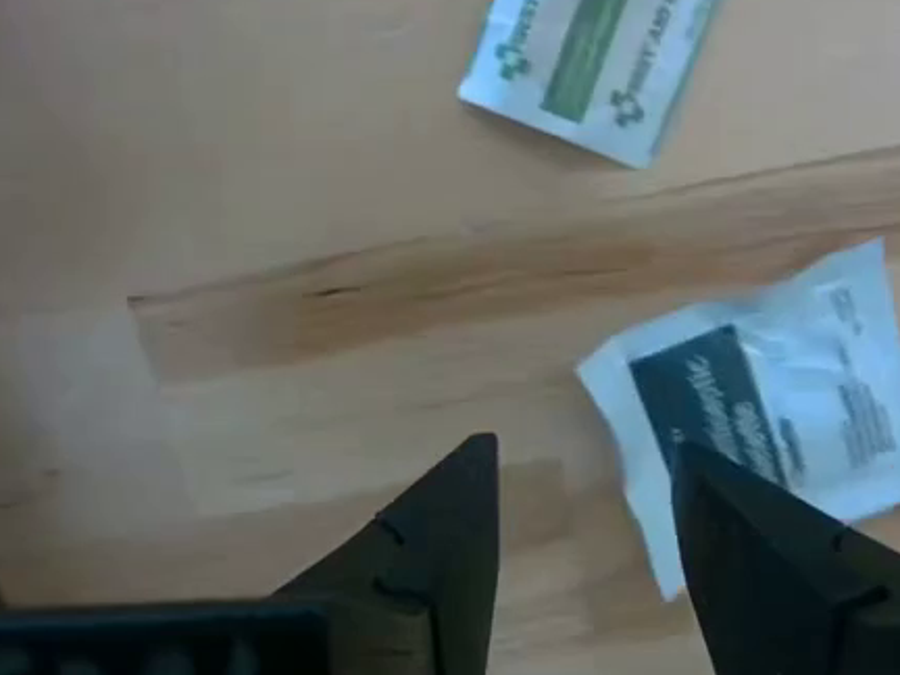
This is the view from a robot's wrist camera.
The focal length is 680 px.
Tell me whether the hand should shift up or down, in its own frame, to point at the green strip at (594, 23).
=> up
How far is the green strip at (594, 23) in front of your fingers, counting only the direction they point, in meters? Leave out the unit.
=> 0.020
